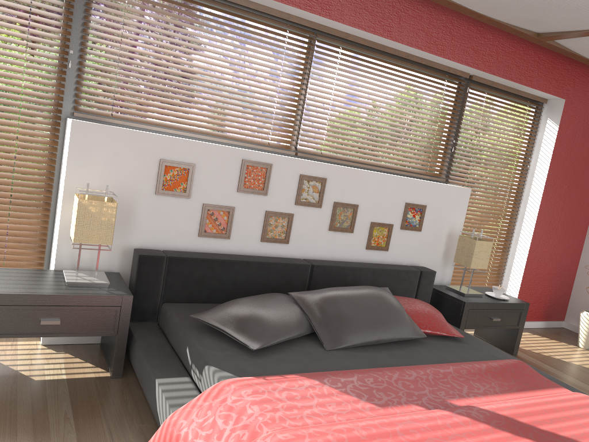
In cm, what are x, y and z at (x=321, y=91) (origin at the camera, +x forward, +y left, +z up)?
(352, -18, 90)

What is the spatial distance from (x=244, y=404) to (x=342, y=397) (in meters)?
0.40

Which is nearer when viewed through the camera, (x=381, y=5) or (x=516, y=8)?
(x=516, y=8)

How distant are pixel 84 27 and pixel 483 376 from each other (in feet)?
9.06

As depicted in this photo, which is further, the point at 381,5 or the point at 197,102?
the point at 381,5

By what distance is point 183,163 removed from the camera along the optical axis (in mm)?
2881

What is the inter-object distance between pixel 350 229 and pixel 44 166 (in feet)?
6.34

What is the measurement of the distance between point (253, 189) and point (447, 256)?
1778 millimetres

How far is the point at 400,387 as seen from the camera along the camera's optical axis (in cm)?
216

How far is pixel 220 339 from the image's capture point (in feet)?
7.92

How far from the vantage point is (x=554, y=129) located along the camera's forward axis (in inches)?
178

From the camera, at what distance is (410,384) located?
2208mm

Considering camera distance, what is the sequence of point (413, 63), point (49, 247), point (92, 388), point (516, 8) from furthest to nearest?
point (413, 63) → point (516, 8) → point (49, 247) → point (92, 388)

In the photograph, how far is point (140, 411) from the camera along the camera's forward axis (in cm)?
225

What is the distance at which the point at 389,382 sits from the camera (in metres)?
2.19

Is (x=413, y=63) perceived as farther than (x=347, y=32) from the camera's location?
Yes

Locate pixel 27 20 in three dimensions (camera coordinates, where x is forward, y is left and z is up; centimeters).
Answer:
(269, 141, 106)

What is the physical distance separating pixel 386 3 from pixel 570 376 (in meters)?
2.95

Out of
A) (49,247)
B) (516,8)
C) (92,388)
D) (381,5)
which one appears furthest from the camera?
(381,5)

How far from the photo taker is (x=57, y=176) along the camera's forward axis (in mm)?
2884

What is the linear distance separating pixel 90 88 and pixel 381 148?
2109mm

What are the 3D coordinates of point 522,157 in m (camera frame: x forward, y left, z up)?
(4.69, -2.10, 0.59)

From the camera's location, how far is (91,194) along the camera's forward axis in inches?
95.1
